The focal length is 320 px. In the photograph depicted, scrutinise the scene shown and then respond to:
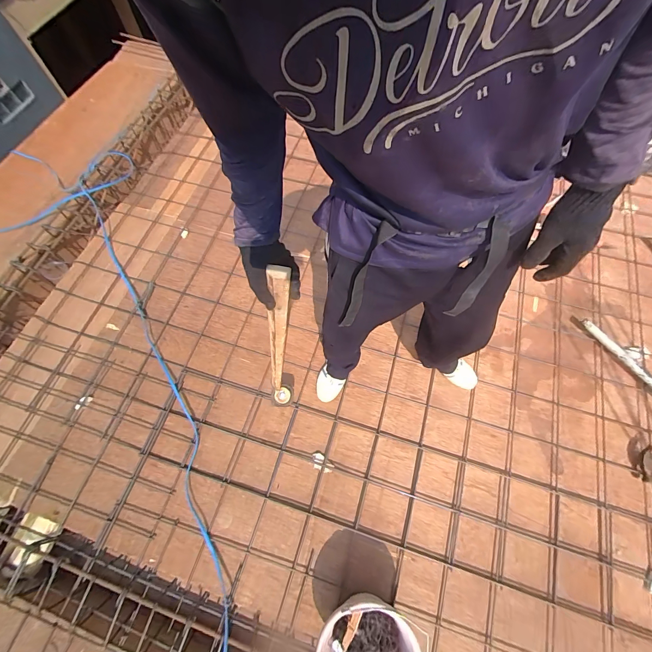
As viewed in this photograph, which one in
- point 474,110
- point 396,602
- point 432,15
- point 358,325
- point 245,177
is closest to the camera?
point 432,15

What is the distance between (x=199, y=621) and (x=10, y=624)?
1.939 feet

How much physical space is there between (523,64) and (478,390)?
1.179 m

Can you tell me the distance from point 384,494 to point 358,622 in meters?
0.335

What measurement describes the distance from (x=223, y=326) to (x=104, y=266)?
0.661 meters

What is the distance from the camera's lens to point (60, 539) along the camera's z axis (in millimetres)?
1110

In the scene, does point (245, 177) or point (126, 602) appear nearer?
point (245, 177)

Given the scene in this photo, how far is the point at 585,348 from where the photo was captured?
1312 mm

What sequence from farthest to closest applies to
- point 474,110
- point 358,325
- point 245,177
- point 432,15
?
point 358,325 → point 245,177 → point 474,110 → point 432,15

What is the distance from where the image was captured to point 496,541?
40.64 inches

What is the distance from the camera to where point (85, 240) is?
167.2cm

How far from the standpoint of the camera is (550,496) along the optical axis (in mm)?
1083

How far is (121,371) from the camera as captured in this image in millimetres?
1268

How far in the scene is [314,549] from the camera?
1.026m

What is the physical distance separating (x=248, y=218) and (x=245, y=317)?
0.847m

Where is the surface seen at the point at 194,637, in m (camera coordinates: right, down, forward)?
(-0.392, 0.927, 0.947)

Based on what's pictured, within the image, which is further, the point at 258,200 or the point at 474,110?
the point at 258,200

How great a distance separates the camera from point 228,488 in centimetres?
108.5

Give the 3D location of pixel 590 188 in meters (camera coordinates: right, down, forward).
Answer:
(0.323, -0.168, 0.390)

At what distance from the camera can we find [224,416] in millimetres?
1183

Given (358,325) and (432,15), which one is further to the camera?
(358,325)

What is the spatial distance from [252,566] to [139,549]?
38.7 centimetres

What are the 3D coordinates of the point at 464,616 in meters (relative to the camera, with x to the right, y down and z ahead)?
(0.419, 0.878, 0.961)
